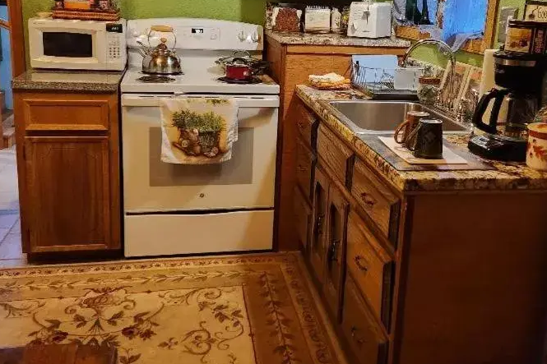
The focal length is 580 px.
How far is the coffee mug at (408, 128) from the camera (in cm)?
179.8
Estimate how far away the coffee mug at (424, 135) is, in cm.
169.2
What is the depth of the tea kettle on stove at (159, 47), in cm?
302.3
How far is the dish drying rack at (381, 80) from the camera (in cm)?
269.3
